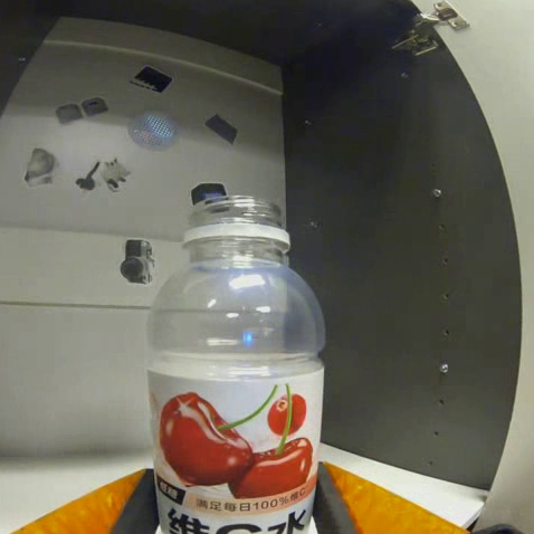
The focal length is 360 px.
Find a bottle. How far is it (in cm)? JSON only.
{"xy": [236, 406], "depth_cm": 10.0}
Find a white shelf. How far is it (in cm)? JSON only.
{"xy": [21, 484], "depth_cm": 22.6}
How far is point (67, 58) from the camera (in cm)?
30.0
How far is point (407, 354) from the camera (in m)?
0.28
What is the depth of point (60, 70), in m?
0.30
